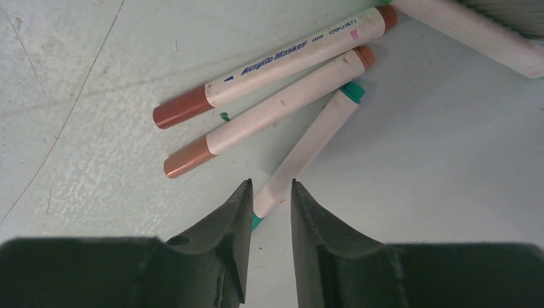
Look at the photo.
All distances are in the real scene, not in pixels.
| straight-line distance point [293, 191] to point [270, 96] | 0.052 m |
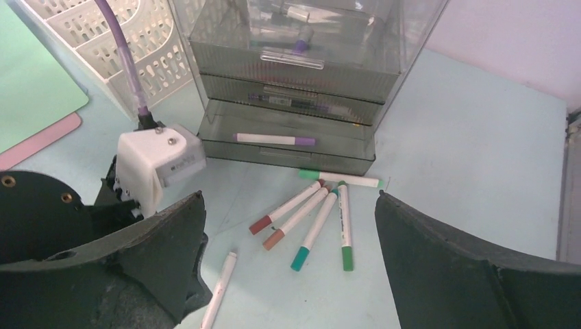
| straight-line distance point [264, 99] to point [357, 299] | 0.284 m |
